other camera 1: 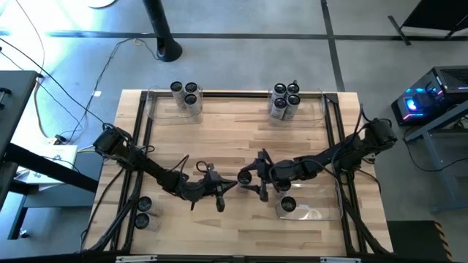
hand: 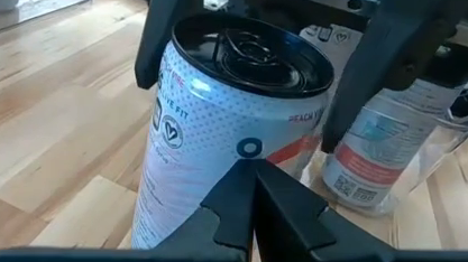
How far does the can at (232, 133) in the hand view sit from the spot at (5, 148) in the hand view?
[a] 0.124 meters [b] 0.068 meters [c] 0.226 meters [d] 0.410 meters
c
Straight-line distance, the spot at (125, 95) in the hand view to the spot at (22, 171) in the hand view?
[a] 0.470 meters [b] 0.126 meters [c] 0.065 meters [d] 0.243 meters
b
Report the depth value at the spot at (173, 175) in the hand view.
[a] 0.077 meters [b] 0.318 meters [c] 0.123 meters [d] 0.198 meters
c
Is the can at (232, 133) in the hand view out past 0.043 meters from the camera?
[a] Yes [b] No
a
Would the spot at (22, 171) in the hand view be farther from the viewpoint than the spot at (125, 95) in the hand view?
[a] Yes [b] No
b
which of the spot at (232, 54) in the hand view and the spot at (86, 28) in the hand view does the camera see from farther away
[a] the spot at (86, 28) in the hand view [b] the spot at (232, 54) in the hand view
a
